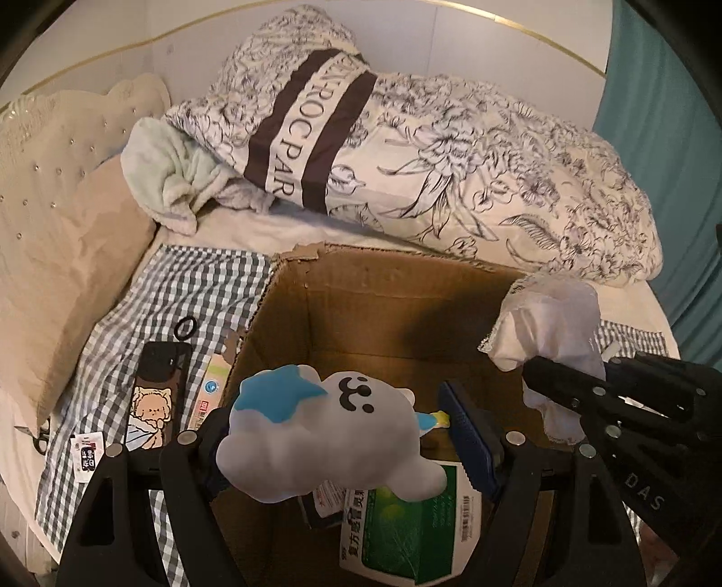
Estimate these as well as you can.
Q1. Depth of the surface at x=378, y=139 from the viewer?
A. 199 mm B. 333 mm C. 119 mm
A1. B

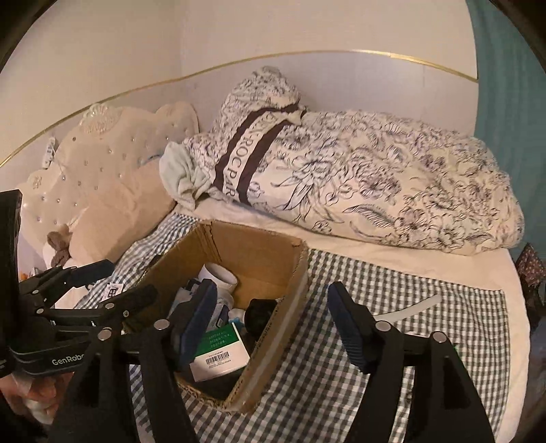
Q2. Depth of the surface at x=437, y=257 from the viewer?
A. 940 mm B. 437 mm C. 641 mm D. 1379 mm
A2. B

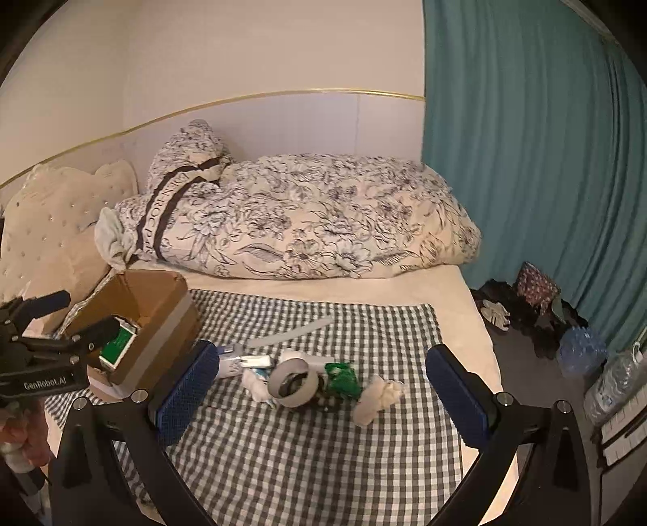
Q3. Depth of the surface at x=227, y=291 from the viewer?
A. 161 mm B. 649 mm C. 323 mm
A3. B

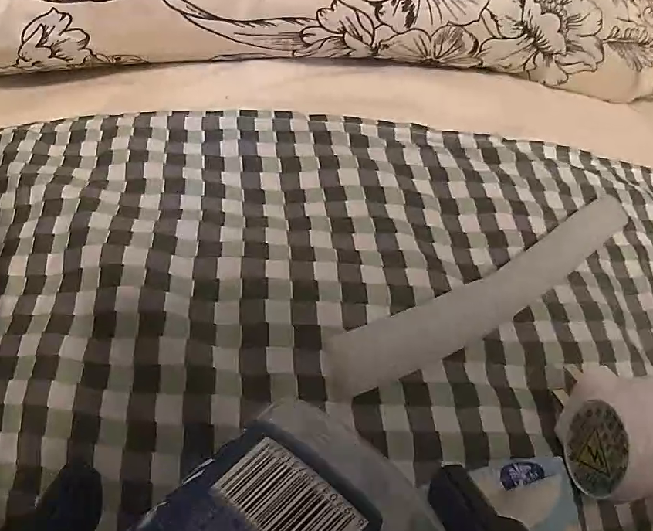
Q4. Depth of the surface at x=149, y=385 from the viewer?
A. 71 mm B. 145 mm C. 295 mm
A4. B

